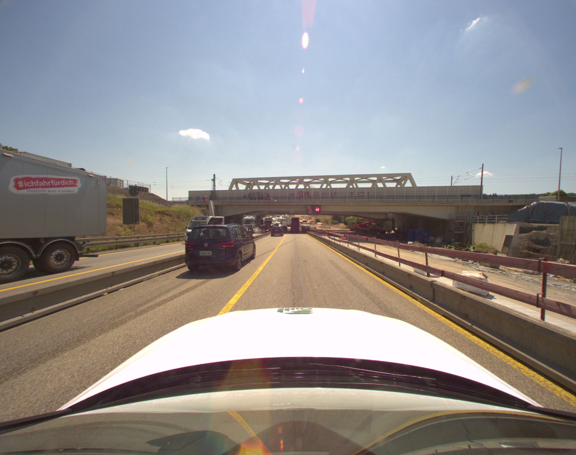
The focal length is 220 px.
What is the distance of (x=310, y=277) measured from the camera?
255 inches

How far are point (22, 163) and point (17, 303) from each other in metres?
5.49

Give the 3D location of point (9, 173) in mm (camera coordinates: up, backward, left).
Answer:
(1476, -6072, 7962)

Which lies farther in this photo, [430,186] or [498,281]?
[430,186]

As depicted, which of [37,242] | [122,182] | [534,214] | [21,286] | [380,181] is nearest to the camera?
[21,286]

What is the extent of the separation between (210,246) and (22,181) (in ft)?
19.3

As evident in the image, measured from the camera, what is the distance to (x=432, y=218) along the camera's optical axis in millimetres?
44127

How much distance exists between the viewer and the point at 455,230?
39579mm

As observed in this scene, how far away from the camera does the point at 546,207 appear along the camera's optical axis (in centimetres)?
3473

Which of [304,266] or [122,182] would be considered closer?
[304,266]

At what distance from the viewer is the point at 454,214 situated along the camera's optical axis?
40.4m

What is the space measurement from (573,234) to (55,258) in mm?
40739

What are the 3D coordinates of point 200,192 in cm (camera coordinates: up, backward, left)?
(1020, -6647, 2813)

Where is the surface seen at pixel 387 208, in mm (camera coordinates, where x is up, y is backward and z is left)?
(3422, -43142, -19036)

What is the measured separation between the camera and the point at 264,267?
26.5ft

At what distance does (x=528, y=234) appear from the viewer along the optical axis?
29.5 meters

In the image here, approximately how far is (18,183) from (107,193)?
281 centimetres

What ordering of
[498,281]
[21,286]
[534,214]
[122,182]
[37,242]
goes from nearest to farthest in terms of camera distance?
1. [21,286]
2. [37,242]
3. [498,281]
4. [534,214]
5. [122,182]

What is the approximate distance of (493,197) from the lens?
124ft

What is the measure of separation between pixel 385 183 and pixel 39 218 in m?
58.5

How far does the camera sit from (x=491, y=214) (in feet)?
126

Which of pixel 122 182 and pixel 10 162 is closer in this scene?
pixel 10 162

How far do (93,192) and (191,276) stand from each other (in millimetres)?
5818
